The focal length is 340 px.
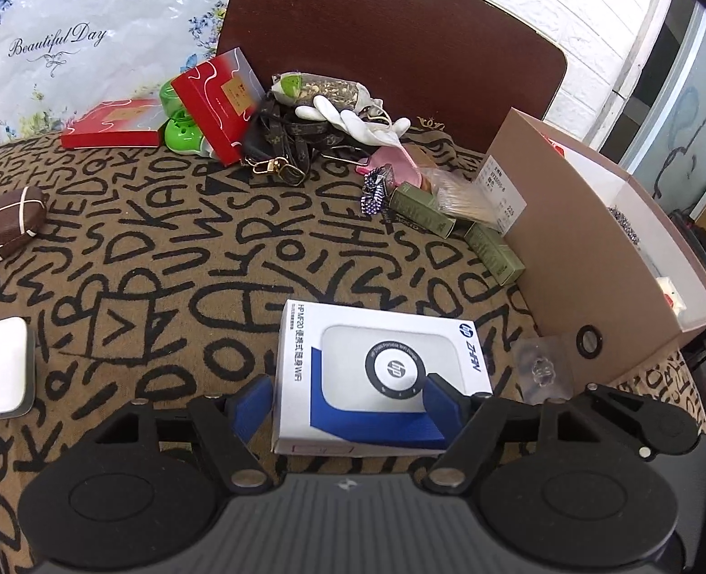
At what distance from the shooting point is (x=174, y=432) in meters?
0.081

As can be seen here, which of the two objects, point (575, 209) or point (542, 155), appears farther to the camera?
point (542, 155)

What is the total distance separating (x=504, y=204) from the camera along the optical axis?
0.301 m

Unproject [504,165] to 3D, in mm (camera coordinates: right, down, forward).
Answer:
(151, -121, 295)

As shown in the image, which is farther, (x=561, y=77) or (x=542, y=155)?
(x=561, y=77)

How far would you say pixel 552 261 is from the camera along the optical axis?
0.246 metres

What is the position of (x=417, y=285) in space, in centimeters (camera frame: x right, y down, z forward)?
(5.0, -0.1, 25.4)

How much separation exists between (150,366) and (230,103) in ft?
0.814

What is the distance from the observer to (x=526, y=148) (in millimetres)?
265

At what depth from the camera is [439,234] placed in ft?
0.975

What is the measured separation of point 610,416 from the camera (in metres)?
0.139

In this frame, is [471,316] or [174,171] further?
[174,171]

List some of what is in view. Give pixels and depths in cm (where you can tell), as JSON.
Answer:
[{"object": "brown case", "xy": [13, 218]}, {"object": "brown strap", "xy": [284, 137], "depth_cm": 28.0}, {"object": "white glove", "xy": [352, 119], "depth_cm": 31.8}, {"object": "open cardboard box", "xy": [592, 264], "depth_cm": 20.5}, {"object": "clear packet", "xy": [540, 368]}]

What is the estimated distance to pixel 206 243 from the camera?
0.746 ft

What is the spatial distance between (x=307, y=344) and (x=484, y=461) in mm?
101

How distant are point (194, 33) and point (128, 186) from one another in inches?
8.15

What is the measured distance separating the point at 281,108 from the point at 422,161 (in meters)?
0.159

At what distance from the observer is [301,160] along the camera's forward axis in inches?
11.12
